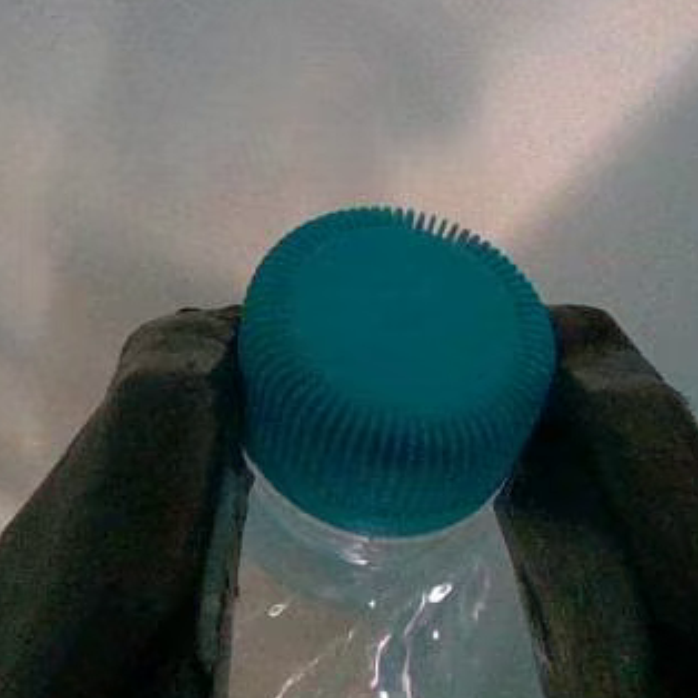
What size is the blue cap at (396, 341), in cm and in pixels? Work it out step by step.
Actual span ≈ 3.1 cm
Endpoints: (315, 513), (453, 225)
Apparent span = √((453 - 315)² + (513 - 225)²) = 319 px
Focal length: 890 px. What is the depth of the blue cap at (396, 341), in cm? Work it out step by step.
Depth = focal length × actual span / apparent span = 890 × 3.1 / 319 = 8.6 cm
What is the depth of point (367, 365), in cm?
7.8
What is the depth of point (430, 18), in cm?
16.0
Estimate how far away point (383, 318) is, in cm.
8.1
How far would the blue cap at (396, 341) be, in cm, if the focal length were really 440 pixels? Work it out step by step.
Depth = focal length × actual span / apparent span = 440 × 3.1 / 319 = 4.3 cm
